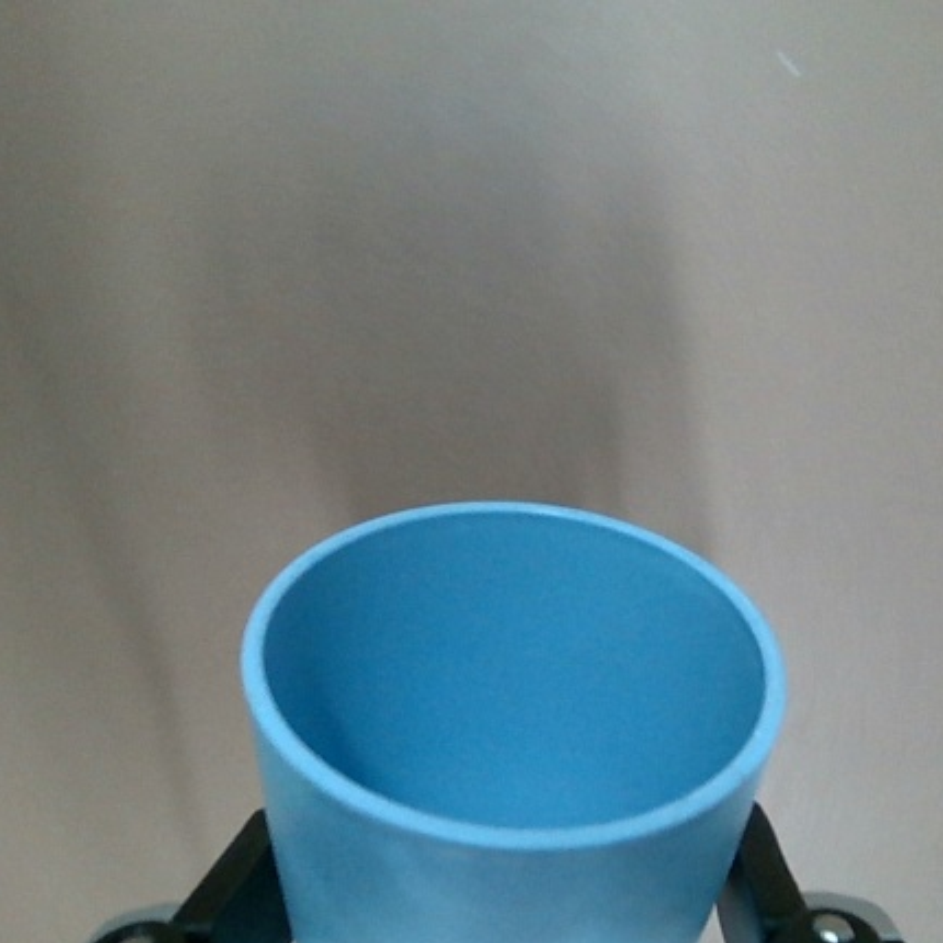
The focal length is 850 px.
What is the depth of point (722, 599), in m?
0.136
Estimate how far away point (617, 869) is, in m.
0.100
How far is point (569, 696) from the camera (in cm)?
16.2
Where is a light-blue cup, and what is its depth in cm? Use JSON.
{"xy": [518, 702], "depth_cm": 16.5}
